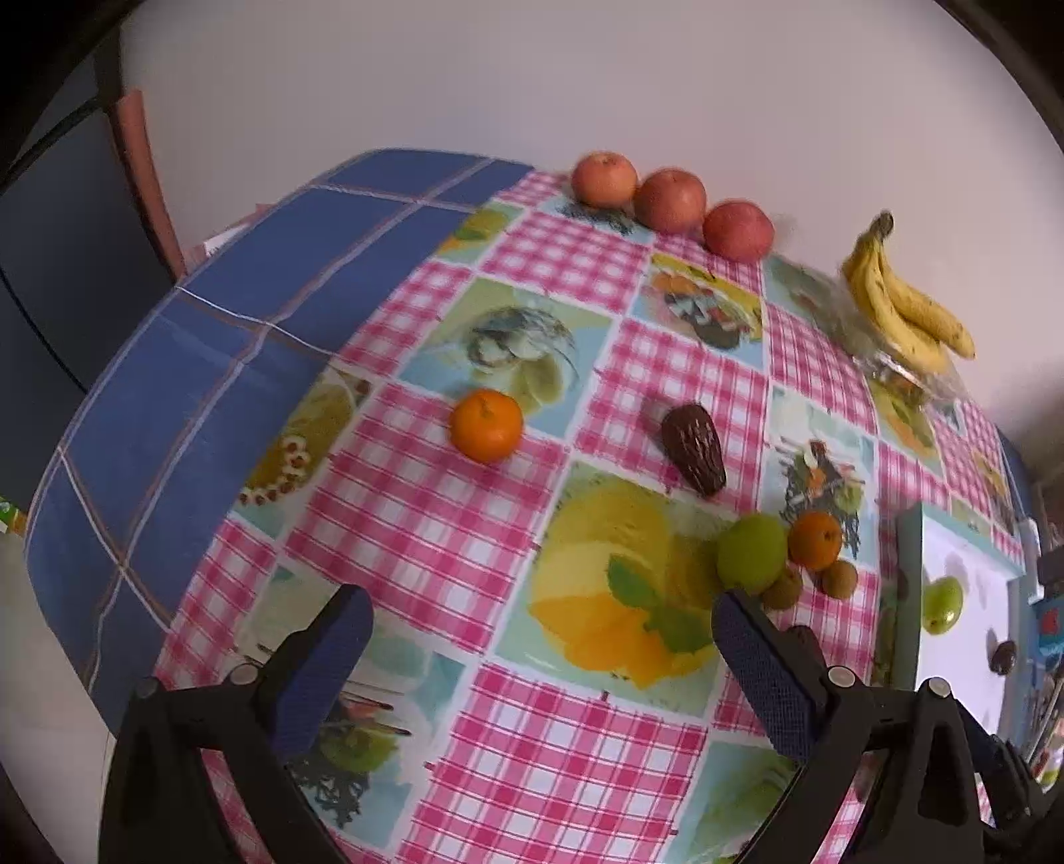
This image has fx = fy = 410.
What is the position of the tangerine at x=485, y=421 expressed in the camera frame? Axes: x right, y up, z backward. Answer in mm.
=> [-26, 23, -202]
